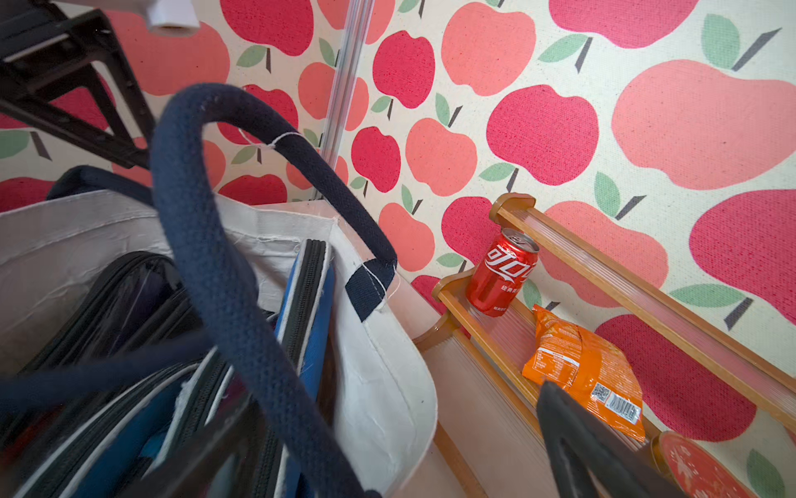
[request] The canvas bag at pixel (87, 235) is the goal; which way does the orange snack packet at pixel (576, 360) move relative to the camera: farther or closer?
[reply] Closer.
[request] What vertical direction in the picture is the canvas bag at pixel (87, 235) from the orange snack packet at pixel (576, 360), up or down?
[reply] Up.
[request] I'm trying to figure out the layout here. Is the canvas bag at pixel (87, 235) on the left or the right of the orange snack packet at pixel (576, 360) in the photo?
[reply] Left.
